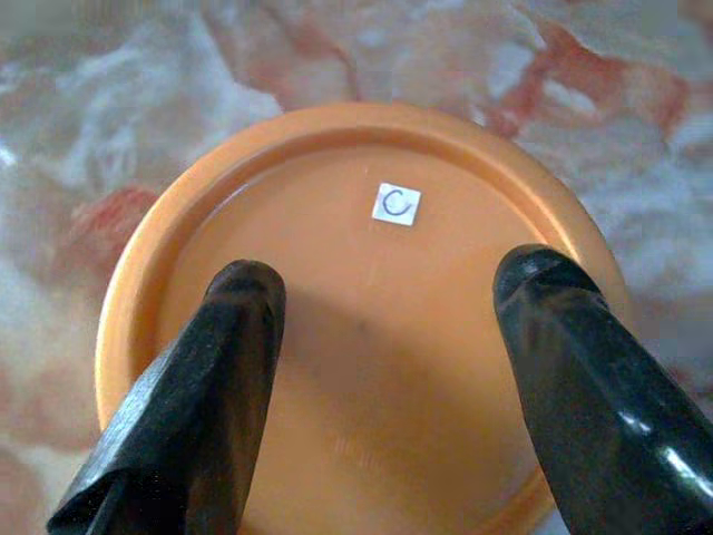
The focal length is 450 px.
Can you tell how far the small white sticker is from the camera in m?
0.12
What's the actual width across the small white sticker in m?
0.01
